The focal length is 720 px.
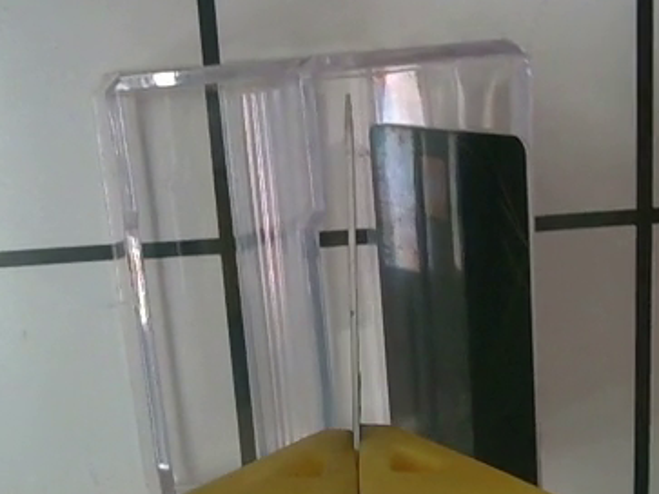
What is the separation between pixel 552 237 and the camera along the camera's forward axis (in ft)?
0.564

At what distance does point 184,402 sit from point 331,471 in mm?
110

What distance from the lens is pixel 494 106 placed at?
16.2 centimetres

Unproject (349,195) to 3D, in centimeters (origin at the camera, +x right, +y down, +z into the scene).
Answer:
(0.5, -1.2, 16.8)

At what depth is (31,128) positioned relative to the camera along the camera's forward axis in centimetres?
16.7

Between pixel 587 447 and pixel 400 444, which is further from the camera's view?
pixel 587 447

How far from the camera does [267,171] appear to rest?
16.8 centimetres

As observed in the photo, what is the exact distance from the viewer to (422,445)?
8.4 cm

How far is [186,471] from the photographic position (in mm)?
186

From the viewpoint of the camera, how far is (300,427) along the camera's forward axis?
183mm

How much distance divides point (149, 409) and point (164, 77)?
8.2 cm

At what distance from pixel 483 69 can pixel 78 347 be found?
0.387 ft

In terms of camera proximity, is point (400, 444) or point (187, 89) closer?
point (400, 444)

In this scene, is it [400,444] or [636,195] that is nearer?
[400,444]

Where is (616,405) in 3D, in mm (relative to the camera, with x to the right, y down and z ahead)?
(72, 40, 182)

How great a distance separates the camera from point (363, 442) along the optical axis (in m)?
0.086

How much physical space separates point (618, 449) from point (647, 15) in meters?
0.108

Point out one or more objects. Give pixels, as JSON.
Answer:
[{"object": "thin card", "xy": [351, 267]}]
